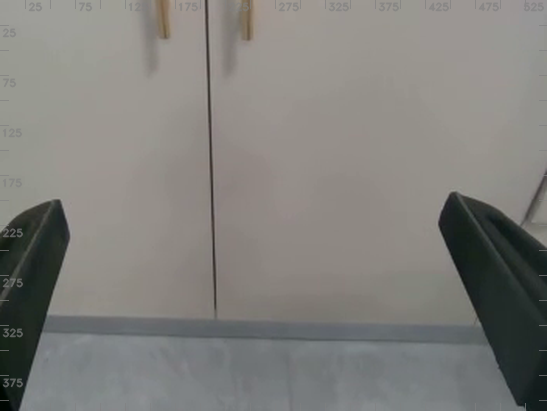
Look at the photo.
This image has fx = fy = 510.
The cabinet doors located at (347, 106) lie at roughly 57.1 cm from the camera.
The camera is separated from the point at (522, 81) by 56.4 cm.
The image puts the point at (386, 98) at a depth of 56.7 cm.
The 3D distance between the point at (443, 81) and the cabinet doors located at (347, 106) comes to 10.1 cm.
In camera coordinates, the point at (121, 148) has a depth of 59.0 cm.
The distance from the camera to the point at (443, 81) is 56.0 cm.
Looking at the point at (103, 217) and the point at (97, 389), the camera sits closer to the point at (103, 217).
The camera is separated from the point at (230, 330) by 85.7 cm.
